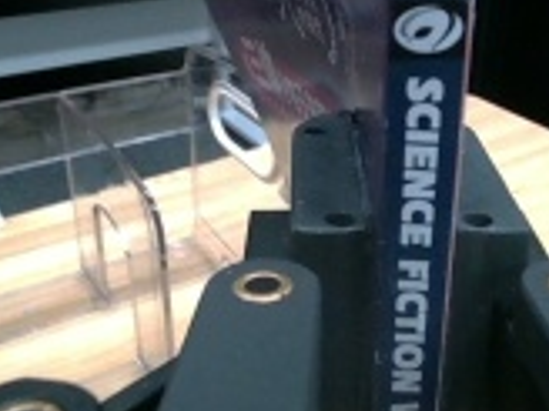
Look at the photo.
Input: Camera distance of the spot at pixel [272, 322]?
A) 6.9 cm B) 10.7 cm C) 4.4 cm
Output: A
Input: Camera distance of the spot at pixel [513, 312]?
A) 7.6 cm B) 13.2 cm
Output: A
Input: Camera distance of the spot at pixel [406, 245]?
A) 13.7 cm B) 7.2 cm
Output: B
Input: Camera distance of the spot at pixel [31, 125]?
A) 20.2 cm B) 40.6 cm C) 10.1 cm
Output: B
Input: Camera distance of the spot at pixel [118, 375]?
A) 39.8 cm B) 20.1 cm C) 79.1 cm
Output: A
